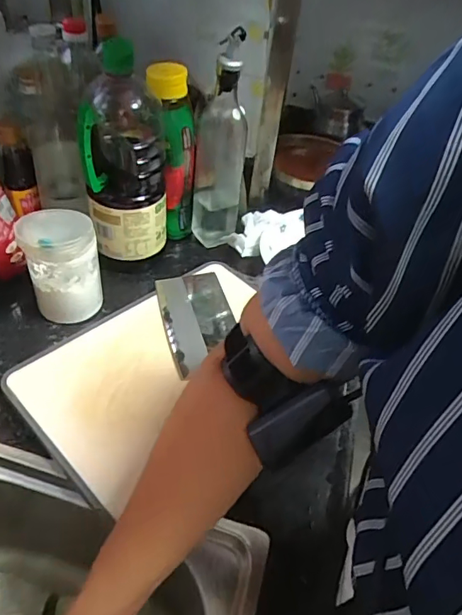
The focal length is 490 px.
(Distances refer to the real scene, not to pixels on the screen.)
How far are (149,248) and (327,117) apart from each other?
0.46 m

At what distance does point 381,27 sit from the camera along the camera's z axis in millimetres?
1040

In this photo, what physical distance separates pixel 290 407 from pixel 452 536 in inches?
5.15

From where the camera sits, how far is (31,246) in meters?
0.54

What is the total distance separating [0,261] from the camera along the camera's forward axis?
2.177 ft

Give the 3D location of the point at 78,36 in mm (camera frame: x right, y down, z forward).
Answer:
(-209, -372, 679)

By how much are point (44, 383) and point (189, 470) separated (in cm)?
23.2

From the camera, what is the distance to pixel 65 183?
730mm

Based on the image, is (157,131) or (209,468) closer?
(209,468)

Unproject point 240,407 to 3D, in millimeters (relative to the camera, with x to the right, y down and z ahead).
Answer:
(7, 76, 379)

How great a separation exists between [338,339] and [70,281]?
404mm

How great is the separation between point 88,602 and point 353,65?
1.05m

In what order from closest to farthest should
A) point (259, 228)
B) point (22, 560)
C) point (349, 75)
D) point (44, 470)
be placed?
point (44, 470)
point (22, 560)
point (259, 228)
point (349, 75)

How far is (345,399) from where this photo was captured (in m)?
0.33

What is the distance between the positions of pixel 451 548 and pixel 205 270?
469 millimetres

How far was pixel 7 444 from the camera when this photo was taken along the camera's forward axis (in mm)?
511

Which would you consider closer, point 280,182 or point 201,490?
point 201,490

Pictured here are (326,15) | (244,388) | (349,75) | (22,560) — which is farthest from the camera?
(349,75)

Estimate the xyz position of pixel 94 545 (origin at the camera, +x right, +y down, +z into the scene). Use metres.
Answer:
(-0.161, 0.282, 0.585)

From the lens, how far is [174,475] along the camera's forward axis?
37.9cm

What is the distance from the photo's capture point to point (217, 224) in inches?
30.25

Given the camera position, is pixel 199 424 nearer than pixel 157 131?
Yes

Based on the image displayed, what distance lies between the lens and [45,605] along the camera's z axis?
20.21 inches
